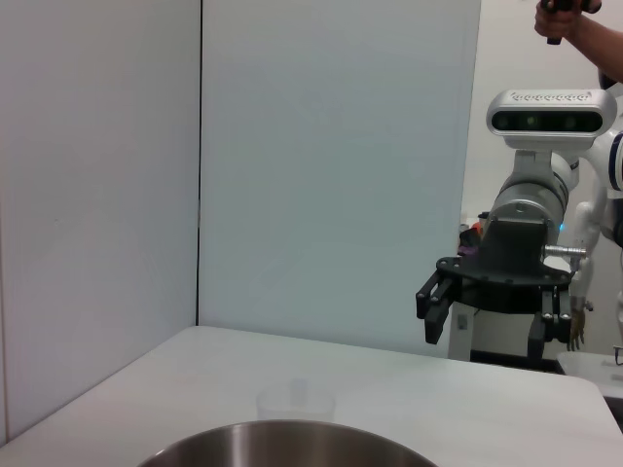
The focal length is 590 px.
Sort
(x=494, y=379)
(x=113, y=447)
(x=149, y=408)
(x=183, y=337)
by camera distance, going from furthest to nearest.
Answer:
(x=183, y=337) → (x=494, y=379) → (x=149, y=408) → (x=113, y=447)

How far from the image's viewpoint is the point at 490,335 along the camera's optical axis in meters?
2.866

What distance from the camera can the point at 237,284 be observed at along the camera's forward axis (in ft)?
3.077

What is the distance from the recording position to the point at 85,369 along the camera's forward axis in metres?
0.691

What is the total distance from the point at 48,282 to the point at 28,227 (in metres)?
0.067

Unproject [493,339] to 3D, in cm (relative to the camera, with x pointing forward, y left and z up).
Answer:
(286.8, -90.4, -49.6)

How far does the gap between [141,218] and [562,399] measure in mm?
572

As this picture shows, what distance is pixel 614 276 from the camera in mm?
2661

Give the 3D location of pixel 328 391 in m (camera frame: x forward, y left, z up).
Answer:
(0.724, -0.029, -0.190)

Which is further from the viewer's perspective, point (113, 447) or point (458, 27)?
point (458, 27)

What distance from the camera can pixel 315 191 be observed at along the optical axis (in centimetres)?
87.7

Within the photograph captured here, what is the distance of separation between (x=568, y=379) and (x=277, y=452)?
0.511 metres

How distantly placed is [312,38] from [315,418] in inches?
20.36

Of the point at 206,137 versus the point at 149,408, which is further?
the point at 206,137

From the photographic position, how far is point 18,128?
0.557m

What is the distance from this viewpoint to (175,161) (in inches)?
33.36

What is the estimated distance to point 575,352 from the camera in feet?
8.241

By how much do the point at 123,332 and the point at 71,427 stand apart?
164 millimetres

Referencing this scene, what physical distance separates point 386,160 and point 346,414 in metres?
0.362

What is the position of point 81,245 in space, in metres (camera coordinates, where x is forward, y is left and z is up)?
(0.662, 0.248, -0.011)

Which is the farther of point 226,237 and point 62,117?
point 226,237

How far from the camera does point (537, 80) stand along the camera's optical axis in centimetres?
245.8

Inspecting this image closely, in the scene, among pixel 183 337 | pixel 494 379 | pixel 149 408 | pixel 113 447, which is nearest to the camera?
pixel 113 447
